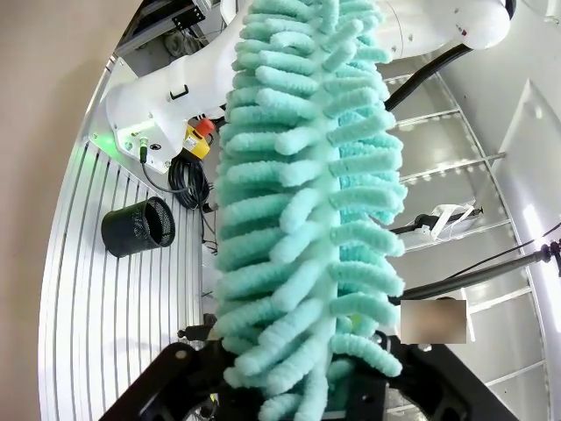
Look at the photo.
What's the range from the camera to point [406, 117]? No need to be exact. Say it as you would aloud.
two hundred eighty centimetres
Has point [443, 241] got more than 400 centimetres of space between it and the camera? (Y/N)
N
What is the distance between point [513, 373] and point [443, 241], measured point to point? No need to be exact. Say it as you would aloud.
one hundred twenty-two centimetres
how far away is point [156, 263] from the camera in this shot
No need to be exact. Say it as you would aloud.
fifty-nine centimetres
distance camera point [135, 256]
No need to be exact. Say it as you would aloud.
fifty-four centimetres
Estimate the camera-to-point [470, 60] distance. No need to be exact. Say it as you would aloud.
two hundred twenty-three centimetres
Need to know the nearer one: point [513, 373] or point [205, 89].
point [205, 89]
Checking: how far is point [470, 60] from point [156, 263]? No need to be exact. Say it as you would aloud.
two hundred ninety-three centimetres
